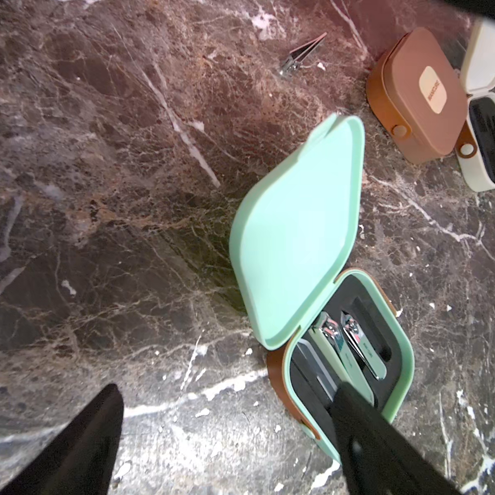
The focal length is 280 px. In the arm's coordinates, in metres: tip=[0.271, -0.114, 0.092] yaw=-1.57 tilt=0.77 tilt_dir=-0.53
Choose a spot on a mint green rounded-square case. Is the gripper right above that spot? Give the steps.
Mint green rounded-square case: at (299, 223)
Where the gripper would land: (166, 353)
Gap right in the picture ≈ 0.053 m
Gap up in the picture ≈ 0.067 m
Picture right, in the arm's axes = (cos(yaw), sin(yaw)) = (cos(-1.57), sin(-1.57)) = (0.001, -1.000)
Picture up, in the arm's axes = (-sin(yaw), cos(yaw)) = (1.000, 0.001)
Move = gap right × picture right + gap up × picture up = 0.053 × (0.001, -1.000) + 0.067 × (1.000, 0.001) = (0.067, -0.053) m
Target = tip + move = (0.271, -0.114) + (0.067, -0.053) = (0.338, -0.167) m
Distance to move = √(0.067² + (-0.053)²) = 0.085 m
Lined up (within 0.02 m)? 0.085 ≥ 0.02, so no
